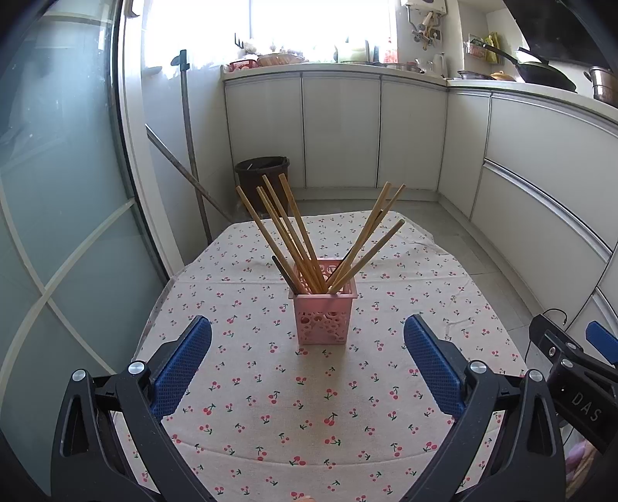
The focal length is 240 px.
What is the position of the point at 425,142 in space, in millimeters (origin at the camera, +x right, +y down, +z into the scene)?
(654, -613, 1117)

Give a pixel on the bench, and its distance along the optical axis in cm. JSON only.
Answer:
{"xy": [270, 424], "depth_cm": 22.3}

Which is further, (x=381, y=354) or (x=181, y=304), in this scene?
(x=181, y=304)

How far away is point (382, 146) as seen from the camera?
115.0 centimetres

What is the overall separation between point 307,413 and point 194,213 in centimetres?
77.5

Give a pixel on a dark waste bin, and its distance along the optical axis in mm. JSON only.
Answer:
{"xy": [250, 182], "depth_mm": 1005}

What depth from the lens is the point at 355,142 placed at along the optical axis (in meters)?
1.14

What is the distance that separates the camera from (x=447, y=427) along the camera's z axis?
0.635 feet

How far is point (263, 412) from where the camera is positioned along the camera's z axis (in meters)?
0.24

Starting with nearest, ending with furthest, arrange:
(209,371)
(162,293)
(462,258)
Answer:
(209,371), (162,293), (462,258)

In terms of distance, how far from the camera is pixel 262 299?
39.7 cm

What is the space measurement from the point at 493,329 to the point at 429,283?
15.7 centimetres

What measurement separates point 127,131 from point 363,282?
51.7 centimetres

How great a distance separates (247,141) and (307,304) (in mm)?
1128

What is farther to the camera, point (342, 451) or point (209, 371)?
point (209, 371)

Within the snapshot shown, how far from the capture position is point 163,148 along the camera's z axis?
468 millimetres

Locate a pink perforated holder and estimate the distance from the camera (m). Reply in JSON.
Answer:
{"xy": [324, 317], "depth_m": 0.286}

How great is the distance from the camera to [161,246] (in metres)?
0.44

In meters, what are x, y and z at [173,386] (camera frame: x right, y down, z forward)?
(-0.050, 0.049, 0.067)

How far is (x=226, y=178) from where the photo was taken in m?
1.12

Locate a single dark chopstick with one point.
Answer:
[284,275]

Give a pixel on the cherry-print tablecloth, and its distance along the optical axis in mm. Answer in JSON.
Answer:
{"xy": [239, 370], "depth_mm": 285}
